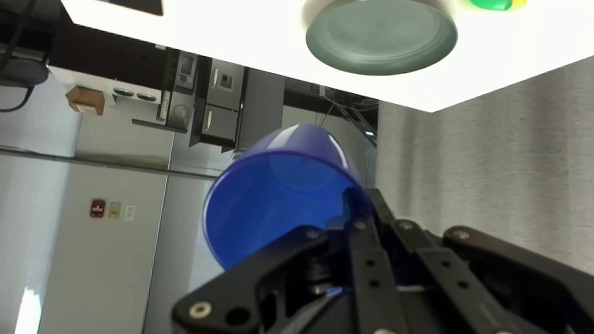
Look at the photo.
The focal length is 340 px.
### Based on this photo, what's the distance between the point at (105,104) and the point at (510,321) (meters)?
2.75

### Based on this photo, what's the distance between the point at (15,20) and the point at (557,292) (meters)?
2.75

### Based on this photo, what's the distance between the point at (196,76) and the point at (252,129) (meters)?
0.58

